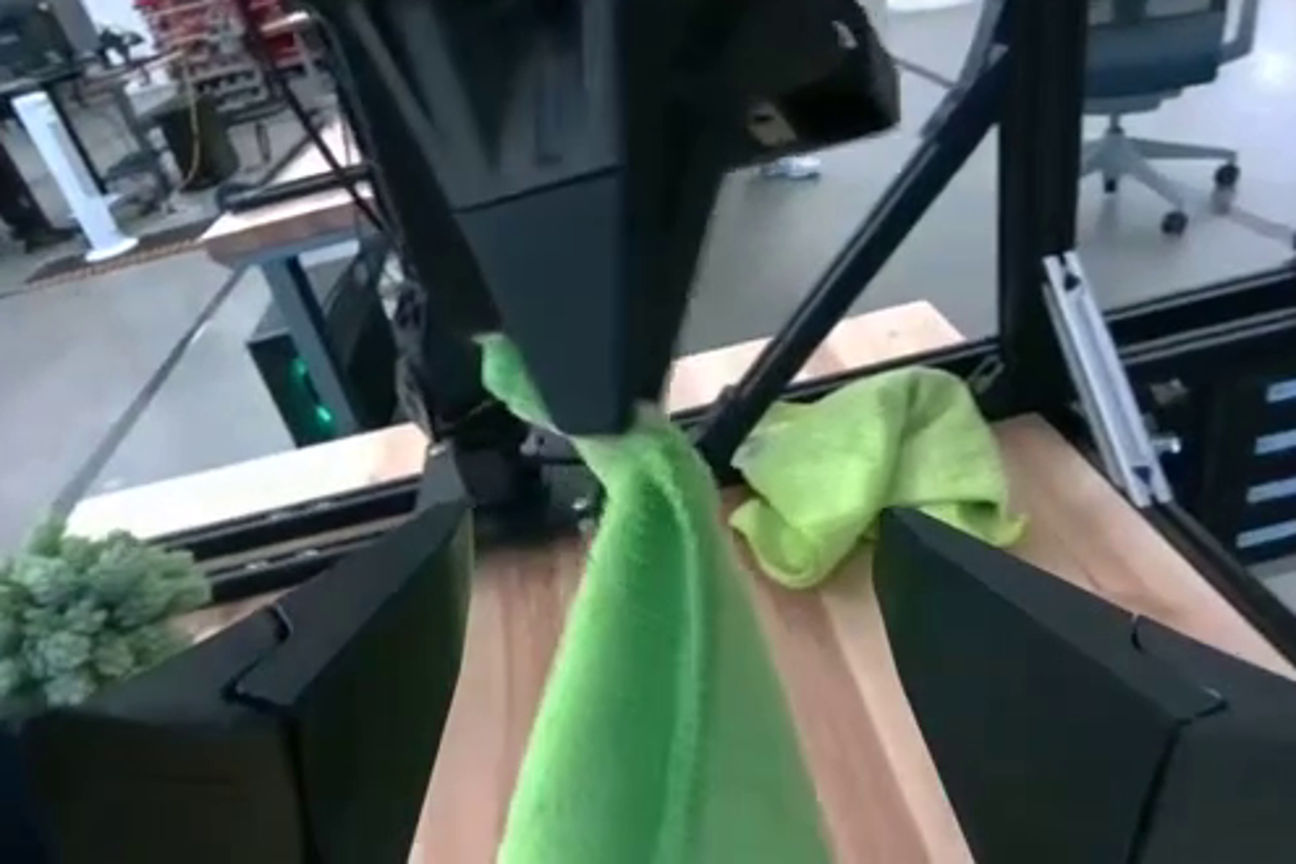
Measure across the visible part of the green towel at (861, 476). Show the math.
Real size ≈ 14.1 cm
Edge pixels: (750, 500), (996, 448)
Size in pixels = √((996 − 750)² + (500 − 448)²) = 251 px
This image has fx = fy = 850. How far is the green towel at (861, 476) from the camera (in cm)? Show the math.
Depth = focal length × real size / size in pixels = 850 × 14.1 / 251 = 47.7 cm
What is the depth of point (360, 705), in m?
0.069
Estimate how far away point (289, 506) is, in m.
0.647
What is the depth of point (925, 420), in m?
0.496
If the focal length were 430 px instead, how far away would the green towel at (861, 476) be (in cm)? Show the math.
Depth = focal length × real size / size in pixels = 430 × 14.1 / 251 = 24.2 cm
